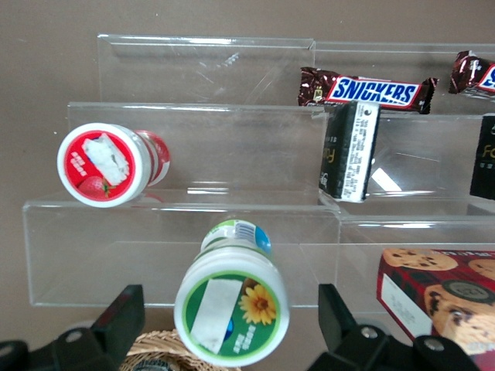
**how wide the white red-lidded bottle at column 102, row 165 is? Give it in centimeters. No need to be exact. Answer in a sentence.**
For the white red-lidded bottle at column 102, row 165, the width is 5 centimetres.

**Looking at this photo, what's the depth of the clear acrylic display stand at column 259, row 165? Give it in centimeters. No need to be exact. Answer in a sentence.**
The camera's distance to the clear acrylic display stand at column 259, row 165 comes out to 28 centimetres.

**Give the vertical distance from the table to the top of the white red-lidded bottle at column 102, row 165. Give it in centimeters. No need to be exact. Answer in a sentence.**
Measured up from the table, the highest point of the white red-lidded bottle at column 102, row 165 is at 17 centimetres.

